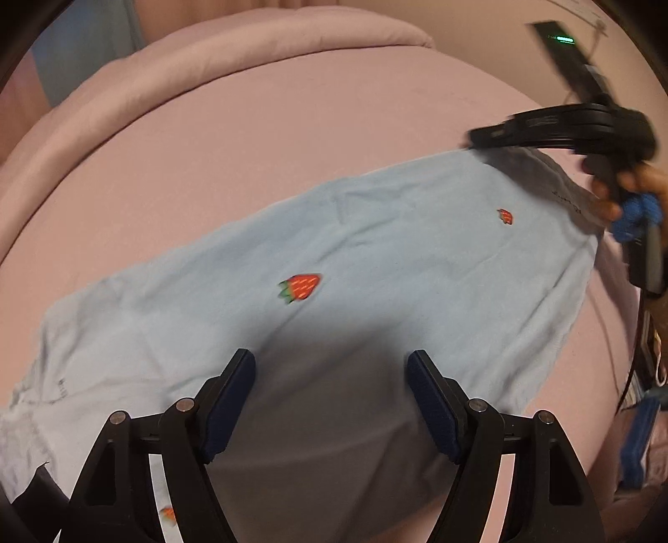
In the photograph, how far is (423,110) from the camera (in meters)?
0.23

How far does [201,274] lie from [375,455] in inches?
5.21

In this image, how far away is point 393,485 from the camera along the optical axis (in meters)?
0.09

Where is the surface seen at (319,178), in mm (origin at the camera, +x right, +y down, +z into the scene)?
(-12, -75, 175)

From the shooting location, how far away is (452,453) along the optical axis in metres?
0.06

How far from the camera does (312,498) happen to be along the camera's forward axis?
0.292 feet

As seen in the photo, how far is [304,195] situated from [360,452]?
0.497 ft

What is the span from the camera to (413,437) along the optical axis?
0.336 ft

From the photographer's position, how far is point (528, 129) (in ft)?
0.47

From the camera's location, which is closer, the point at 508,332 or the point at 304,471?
the point at 304,471

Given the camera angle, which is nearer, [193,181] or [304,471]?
[304,471]

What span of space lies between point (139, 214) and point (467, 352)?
252 millimetres

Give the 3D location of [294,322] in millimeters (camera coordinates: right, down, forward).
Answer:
(-20, 18, 126)

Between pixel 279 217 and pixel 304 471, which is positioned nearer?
pixel 304 471

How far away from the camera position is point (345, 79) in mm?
275

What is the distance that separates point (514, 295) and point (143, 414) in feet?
0.73

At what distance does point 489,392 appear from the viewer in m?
0.11

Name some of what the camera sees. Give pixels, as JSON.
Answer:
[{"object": "rolled pink duvet", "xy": [208, 54]}]
